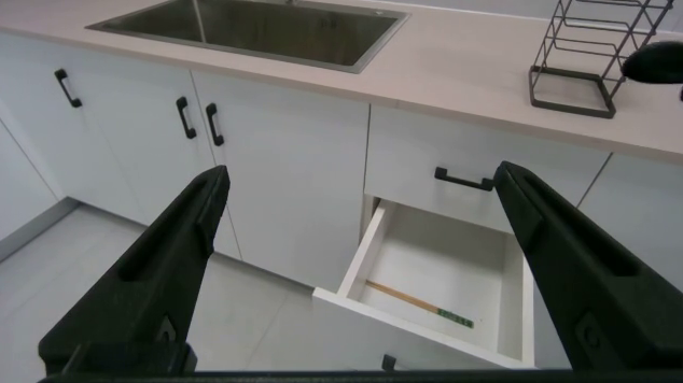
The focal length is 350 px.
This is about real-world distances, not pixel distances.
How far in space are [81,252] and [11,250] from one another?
0.223m

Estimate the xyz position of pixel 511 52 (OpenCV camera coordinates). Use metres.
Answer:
(0.365, -0.300, 0.762)

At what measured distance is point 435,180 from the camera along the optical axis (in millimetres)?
669

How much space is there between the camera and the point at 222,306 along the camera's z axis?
1105 millimetres

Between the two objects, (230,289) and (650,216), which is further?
(230,289)

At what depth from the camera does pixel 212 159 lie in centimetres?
86.8

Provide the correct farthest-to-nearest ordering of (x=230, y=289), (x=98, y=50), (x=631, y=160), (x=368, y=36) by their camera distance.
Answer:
(x=230, y=289)
(x=368, y=36)
(x=98, y=50)
(x=631, y=160)

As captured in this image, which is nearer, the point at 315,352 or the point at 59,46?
the point at 59,46

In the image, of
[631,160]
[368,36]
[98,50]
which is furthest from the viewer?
[368,36]

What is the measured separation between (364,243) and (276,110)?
0.321m

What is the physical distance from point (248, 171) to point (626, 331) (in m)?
0.827

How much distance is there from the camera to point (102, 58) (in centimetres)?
79.3

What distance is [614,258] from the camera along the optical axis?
0.085 m

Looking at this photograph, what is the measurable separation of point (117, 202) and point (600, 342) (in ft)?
4.495

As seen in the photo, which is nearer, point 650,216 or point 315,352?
point 650,216

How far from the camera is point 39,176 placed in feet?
3.998

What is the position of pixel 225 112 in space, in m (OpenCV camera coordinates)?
(-0.248, -0.169, 0.757)

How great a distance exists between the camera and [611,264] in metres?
0.086

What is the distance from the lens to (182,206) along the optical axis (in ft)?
0.344

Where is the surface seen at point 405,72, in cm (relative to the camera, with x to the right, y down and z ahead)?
(12.1, -22.4, 66.8)

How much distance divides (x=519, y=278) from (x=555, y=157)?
251 millimetres

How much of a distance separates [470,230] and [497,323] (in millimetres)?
245

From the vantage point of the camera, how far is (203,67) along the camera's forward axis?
69.0cm
